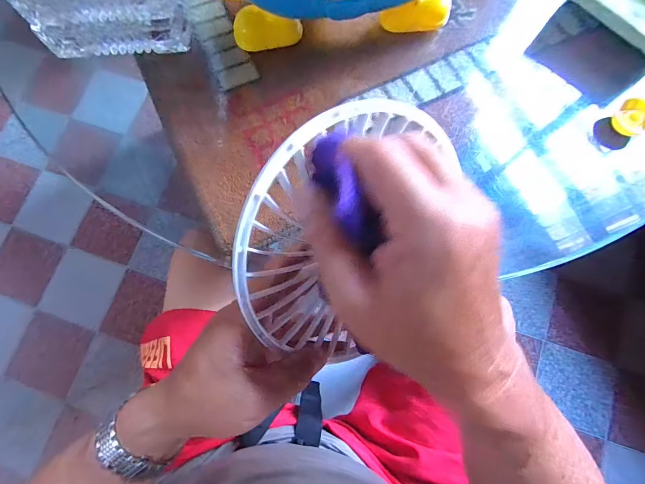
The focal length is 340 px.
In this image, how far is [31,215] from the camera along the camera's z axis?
1.000m

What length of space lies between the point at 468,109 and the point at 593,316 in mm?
1018

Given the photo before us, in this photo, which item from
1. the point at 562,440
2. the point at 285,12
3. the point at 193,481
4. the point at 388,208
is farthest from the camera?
the point at 285,12

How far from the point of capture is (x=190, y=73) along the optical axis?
0.408m

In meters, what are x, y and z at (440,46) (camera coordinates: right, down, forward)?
(0.127, -0.213, 0.408)

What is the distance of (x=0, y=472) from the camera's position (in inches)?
31.47

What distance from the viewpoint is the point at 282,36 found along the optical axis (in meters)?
0.379

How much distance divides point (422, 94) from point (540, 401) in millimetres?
313

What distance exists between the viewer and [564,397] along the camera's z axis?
0.862 meters

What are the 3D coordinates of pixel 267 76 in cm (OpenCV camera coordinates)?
(-6.3, -17.9, 38.8)

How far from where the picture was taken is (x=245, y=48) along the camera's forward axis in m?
0.380

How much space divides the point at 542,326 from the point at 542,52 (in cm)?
72.5

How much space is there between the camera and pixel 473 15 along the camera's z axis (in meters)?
0.422

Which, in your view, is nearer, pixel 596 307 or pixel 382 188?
pixel 382 188

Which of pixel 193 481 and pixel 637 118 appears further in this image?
pixel 637 118

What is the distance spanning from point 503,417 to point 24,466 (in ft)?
3.864

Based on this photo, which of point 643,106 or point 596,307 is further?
point 596,307

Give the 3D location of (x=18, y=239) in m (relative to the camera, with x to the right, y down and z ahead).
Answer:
(-0.855, -0.005, 0.908)

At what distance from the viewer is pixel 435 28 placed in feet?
1.308

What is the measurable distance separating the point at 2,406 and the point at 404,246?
1205mm

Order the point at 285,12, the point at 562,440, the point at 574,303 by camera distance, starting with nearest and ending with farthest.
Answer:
1. the point at 562,440
2. the point at 285,12
3. the point at 574,303

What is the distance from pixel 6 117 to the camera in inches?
40.04

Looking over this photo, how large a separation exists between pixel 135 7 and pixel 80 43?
80 mm
